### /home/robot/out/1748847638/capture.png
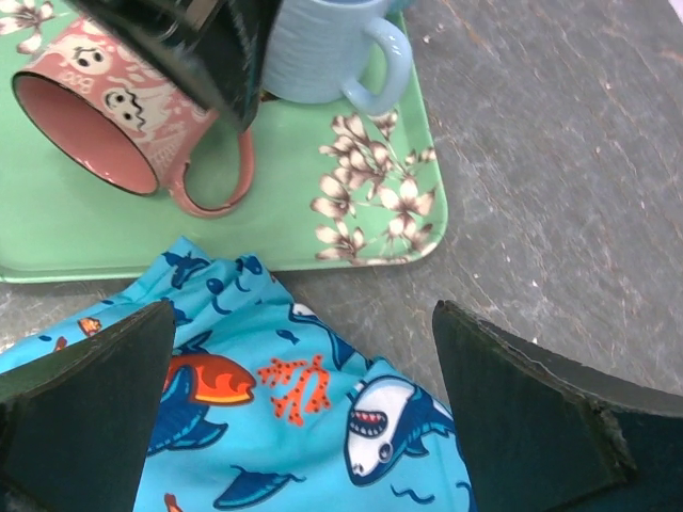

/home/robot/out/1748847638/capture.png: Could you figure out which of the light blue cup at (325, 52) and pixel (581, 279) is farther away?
pixel (581, 279)

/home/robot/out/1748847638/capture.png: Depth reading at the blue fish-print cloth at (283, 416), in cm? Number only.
24.1

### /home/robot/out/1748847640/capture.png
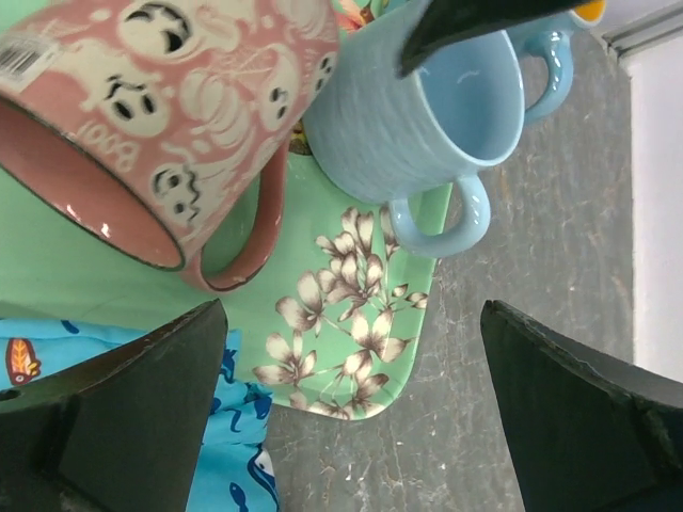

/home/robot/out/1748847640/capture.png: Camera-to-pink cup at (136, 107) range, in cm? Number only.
13.0

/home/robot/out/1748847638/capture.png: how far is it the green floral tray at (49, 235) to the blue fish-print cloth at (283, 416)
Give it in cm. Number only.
17.0

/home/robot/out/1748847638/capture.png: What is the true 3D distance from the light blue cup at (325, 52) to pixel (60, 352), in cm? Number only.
25.0

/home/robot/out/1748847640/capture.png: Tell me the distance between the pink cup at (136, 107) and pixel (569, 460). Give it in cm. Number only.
13.7

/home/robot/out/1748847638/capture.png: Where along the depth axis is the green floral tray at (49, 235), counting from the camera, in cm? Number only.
25.5

